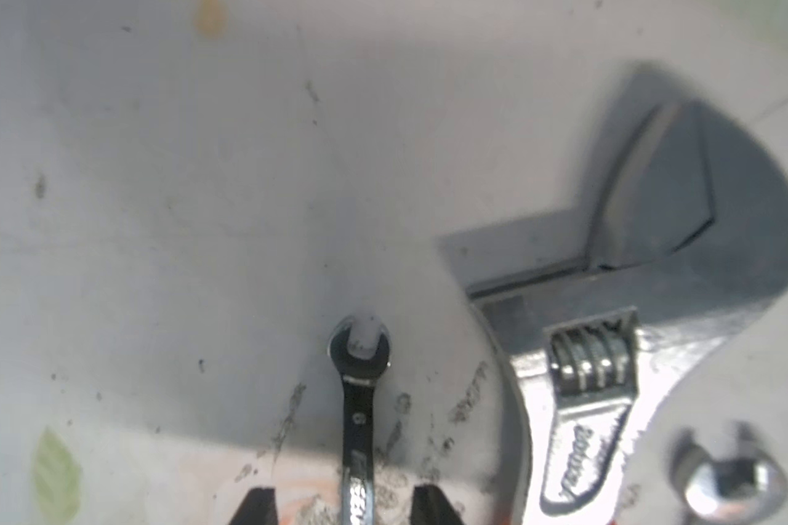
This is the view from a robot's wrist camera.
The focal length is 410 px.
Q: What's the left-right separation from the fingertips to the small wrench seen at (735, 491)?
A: From here, 9 cm to the right.
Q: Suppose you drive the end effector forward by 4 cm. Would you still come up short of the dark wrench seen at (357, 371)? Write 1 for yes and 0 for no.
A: 0
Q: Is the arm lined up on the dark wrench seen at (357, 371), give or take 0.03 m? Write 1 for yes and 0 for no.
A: 1
